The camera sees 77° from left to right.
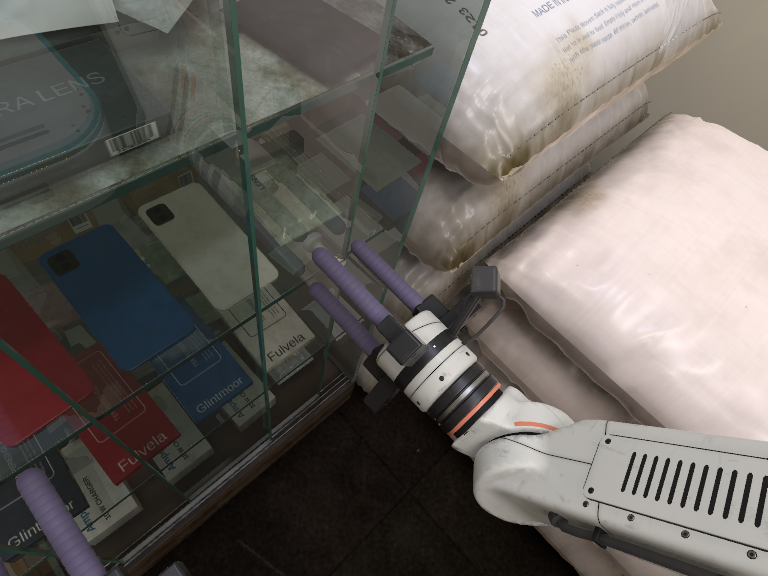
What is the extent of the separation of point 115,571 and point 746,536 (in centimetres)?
36.1

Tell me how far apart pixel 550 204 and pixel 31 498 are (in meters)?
0.784

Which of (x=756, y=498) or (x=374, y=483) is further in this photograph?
(x=374, y=483)

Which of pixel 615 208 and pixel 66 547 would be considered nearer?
pixel 66 547

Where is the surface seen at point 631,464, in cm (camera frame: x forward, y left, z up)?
(30.0, -15.4, -11.0)

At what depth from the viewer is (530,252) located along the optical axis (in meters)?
0.571

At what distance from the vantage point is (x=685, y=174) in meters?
0.623

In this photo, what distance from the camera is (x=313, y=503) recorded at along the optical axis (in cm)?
92.1

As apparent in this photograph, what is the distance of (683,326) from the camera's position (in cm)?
51.0

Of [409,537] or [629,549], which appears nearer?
[629,549]

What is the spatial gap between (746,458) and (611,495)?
0.076 m

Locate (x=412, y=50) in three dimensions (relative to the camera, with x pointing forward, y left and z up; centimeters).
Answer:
(36.3, -2.1, 17.9)

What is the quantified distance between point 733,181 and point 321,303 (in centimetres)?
55.9

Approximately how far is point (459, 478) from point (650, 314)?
61.2 centimetres

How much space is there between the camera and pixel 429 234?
1.818 ft

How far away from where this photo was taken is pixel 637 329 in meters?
0.517

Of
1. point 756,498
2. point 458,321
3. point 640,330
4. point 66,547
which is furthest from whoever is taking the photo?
point 640,330

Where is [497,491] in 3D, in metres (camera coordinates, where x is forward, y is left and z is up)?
(0.371, -0.088, -0.157)

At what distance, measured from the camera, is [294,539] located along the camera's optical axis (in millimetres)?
885

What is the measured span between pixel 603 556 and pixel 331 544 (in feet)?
1.582

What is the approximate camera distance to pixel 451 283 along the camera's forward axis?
70.9 cm

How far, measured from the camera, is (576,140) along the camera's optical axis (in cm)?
64.5

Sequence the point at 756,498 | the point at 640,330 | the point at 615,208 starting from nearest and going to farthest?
the point at 756,498 < the point at 640,330 < the point at 615,208
